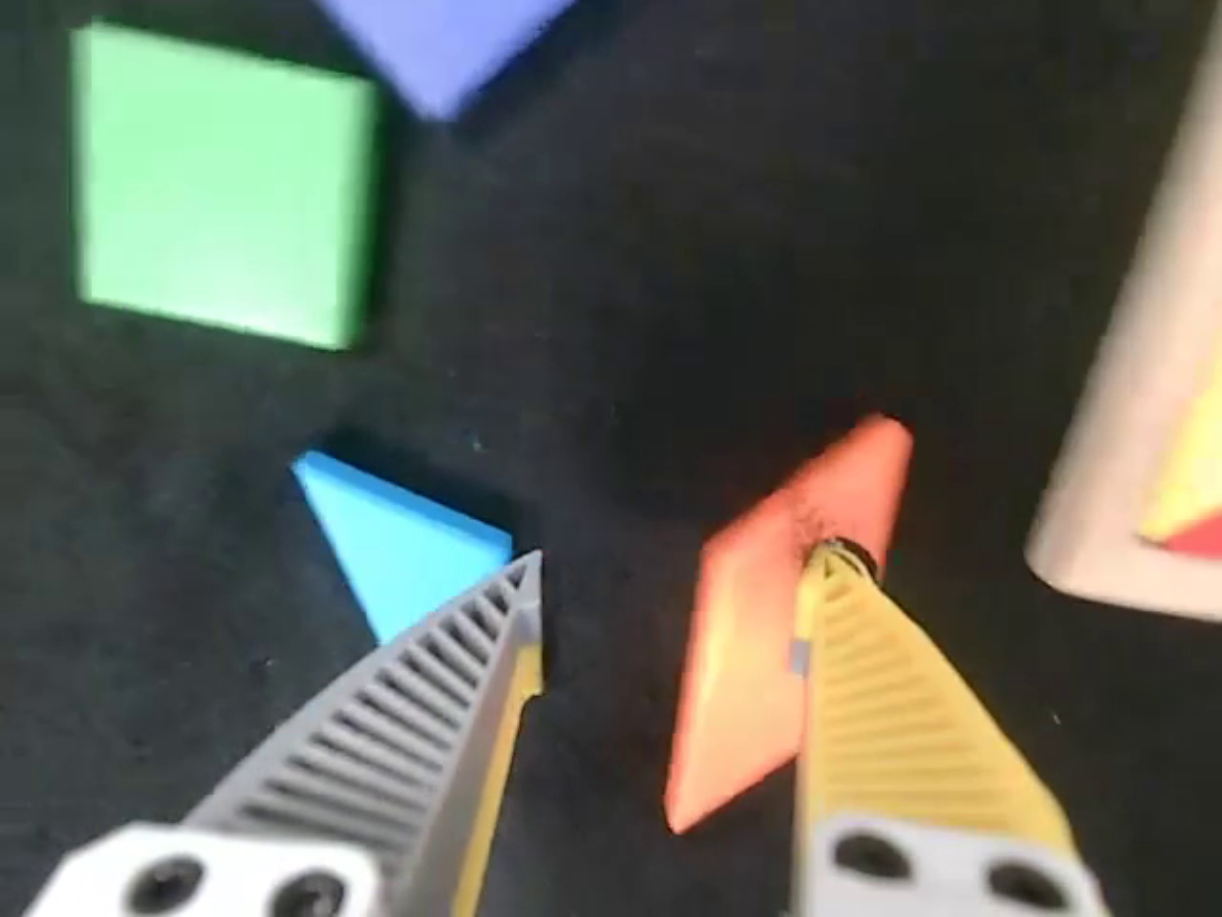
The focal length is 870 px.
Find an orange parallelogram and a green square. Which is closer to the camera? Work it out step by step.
Orange parallelogram: at (739, 696), depth: about 14.0 cm
Green square: at (222, 161), depth: about 10.9 cm
Comparison: 10.9 < 14.0
Closer: green square
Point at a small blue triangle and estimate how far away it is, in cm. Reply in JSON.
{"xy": [409, 553], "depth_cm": 12.8}
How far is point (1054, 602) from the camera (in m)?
0.14
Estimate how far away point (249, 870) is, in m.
0.07
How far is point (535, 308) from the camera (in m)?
0.12
